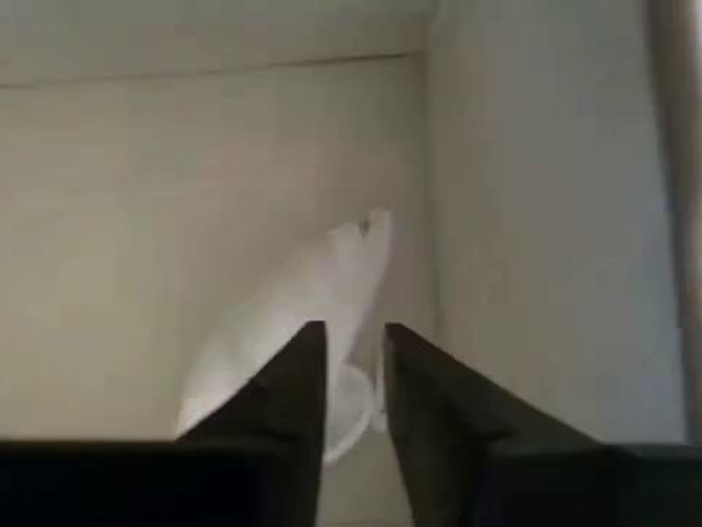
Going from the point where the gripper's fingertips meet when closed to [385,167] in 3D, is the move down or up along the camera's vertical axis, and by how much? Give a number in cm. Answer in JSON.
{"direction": "up", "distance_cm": 8.2}

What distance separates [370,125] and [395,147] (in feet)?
0.073

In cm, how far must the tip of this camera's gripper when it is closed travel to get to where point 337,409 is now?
19.2

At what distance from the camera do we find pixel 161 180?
30.4cm

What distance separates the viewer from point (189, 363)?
299mm

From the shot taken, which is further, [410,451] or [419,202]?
[419,202]

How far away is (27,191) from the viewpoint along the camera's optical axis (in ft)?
0.971

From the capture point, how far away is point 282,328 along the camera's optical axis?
289 millimetres

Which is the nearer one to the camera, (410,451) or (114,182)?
(410,451)

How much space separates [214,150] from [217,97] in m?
0.036

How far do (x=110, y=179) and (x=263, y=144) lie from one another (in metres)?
0.106

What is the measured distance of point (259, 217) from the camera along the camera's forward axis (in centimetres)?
30.7

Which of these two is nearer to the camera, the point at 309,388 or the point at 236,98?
the point at 309,388

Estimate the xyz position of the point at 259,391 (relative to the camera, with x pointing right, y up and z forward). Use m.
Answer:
(-0.014, -0.019, 0.069)

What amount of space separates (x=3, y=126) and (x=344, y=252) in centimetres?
24.5

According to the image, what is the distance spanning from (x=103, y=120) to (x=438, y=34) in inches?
8.80

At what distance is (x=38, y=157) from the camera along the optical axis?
11.71 inches

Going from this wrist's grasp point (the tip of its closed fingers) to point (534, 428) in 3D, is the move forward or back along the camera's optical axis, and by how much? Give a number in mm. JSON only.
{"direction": "back", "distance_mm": 48}

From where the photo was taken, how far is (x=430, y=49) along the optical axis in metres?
0.302

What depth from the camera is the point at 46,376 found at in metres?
0.294

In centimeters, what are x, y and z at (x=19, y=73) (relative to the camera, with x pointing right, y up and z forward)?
(-21.1, 12.1, 28.0)

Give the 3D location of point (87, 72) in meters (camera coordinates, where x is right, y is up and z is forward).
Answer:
(-0.174, 0.126, 0.293)

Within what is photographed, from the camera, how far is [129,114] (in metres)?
0.304

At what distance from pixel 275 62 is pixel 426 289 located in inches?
7.03

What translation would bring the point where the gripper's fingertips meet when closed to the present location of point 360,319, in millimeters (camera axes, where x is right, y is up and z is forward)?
(3, -17, 188)
